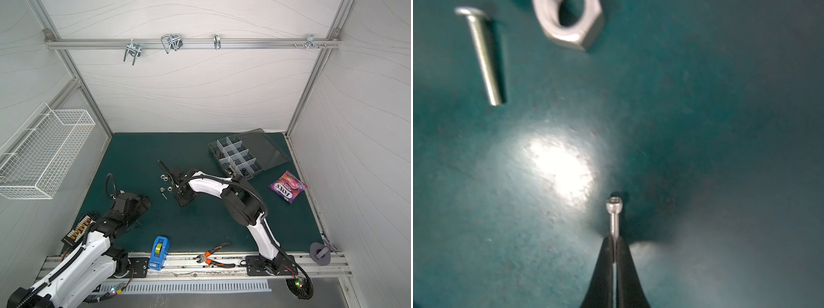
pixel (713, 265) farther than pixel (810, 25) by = 31mm
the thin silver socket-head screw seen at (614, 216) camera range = 91mm
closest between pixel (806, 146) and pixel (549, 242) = pixel (806, 146)
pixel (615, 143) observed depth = 87mm
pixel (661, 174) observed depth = 89mm
